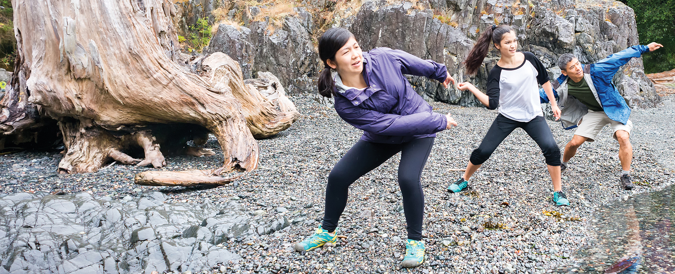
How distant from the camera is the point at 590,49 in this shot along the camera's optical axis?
1260 cm

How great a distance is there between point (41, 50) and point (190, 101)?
6.36 ft

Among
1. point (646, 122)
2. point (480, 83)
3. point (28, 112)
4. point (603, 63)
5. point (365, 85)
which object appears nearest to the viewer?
point (365, 85)

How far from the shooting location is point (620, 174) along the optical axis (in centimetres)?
535

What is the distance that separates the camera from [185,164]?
6023mm

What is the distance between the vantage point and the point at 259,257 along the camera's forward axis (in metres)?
3.27

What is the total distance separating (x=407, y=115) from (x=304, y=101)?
9.79m

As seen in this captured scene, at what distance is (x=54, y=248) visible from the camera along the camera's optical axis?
10.2 feet

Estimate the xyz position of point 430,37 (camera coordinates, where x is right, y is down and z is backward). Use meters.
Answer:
(3.06, -3.29, -12.99)

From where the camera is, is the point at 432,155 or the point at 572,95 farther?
the point at 432,155

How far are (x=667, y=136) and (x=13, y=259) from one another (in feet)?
36.0

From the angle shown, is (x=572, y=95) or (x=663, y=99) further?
(x=663, y=99)

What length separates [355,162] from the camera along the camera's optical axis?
117 inches

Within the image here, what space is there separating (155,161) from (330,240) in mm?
3612

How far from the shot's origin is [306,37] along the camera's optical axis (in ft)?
44.6

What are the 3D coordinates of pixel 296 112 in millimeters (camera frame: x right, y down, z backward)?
(-904, -534, -8754)

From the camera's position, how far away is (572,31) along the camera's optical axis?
12559 millimetres

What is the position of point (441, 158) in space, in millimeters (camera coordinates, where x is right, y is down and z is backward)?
(1677, 342, -6323)

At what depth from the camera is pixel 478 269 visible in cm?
298

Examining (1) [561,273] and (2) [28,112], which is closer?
(1) [561,273]

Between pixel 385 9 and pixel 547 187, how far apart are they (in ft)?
32.0

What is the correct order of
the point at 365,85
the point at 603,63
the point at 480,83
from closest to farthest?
the point at 365,85, the point at 603,63, the point at 480,83

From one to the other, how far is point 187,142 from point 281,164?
2.44 metres
